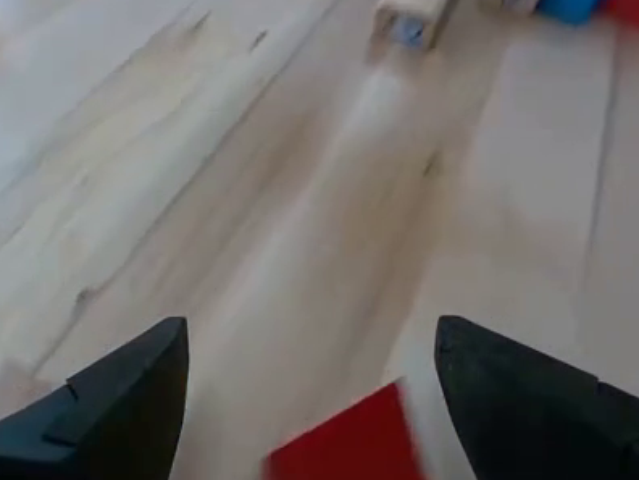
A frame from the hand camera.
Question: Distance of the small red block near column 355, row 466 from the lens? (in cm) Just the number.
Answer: 11.3

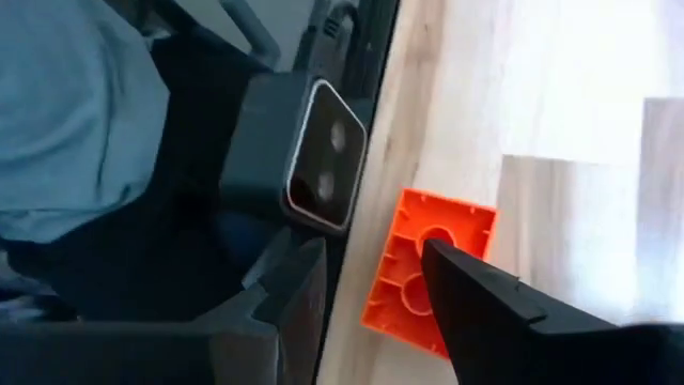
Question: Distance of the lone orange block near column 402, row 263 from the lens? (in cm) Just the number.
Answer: 11.2

